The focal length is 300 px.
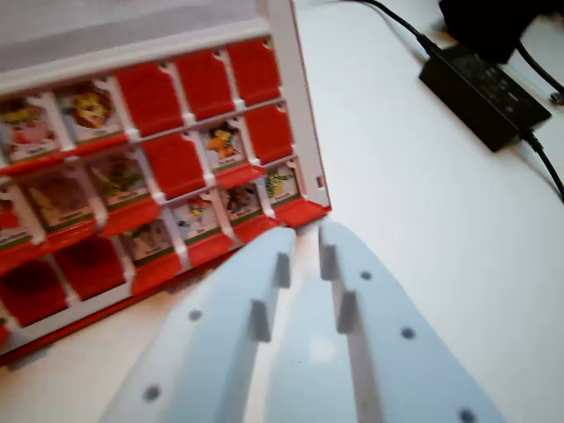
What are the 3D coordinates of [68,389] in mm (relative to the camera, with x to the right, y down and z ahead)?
(-122, 106, 170)

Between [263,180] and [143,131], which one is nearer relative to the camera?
[143,131]

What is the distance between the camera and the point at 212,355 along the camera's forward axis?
5.7 cm

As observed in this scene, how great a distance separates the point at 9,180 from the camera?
15.1 centimetres

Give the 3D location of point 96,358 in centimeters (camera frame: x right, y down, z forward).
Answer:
(-11.1, 9.2, 18.0)

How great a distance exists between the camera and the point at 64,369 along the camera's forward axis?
0.175 meters

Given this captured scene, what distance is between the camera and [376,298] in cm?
7.2

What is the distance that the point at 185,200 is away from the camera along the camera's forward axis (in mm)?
193

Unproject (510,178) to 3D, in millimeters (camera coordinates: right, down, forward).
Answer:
(203, -22, 277)

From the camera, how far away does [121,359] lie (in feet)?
0.592

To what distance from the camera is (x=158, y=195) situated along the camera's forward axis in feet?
0.594

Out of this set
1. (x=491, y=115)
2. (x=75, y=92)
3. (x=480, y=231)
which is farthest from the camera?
(x=491, y=115)

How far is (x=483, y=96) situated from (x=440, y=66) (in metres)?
0.051

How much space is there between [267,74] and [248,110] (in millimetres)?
25

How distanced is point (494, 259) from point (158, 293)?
24.7 centimetres

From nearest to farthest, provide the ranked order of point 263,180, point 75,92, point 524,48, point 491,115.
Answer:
point 75,92
point 263,180
point 491,115
point 524,48

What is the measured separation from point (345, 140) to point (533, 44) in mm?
313

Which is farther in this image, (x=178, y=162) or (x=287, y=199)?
(x=287, y=199)

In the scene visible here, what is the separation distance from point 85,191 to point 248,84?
0.110 metres

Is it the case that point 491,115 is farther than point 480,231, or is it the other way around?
point 491,115

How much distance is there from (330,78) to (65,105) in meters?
0.235

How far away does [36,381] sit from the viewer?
17.1 centimetres

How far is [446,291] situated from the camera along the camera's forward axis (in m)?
0.220
